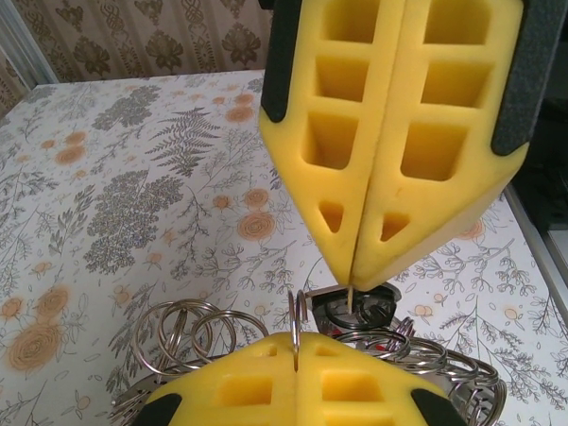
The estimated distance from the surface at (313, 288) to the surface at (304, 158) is 0.26 m.
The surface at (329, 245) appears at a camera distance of 0.07 m.
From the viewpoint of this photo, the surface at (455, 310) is 0.29 m away.
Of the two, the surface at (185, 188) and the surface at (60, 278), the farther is the surface at (185, 188).
